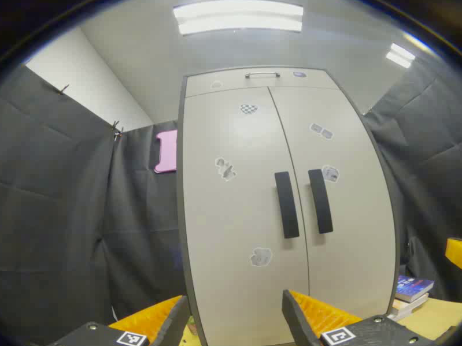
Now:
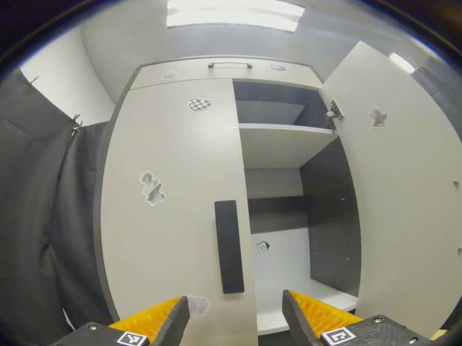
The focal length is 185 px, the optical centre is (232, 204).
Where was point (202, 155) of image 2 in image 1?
[259, 145]
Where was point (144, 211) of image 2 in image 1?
[221, 186]
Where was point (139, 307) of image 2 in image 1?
[214, 262]
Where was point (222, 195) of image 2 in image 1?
[277, 170]
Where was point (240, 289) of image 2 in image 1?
[296, 235]
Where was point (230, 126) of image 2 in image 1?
[275, 124]
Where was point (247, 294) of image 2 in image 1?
[300, 243]
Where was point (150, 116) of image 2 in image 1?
[212, 119]
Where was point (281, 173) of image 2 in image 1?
hidden
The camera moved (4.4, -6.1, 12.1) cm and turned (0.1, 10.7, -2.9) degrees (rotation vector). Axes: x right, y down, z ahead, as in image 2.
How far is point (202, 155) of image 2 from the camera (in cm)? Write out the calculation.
Match in image 1: (259, 145)
Lens distortion: too large to triangulate
Depth ≈ 29.9 cm
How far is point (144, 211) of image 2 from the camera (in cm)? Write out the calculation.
Match in image 1: (221, 186)
Lens distortion: too large to triangulate
Depth ≈ 27.3 cm
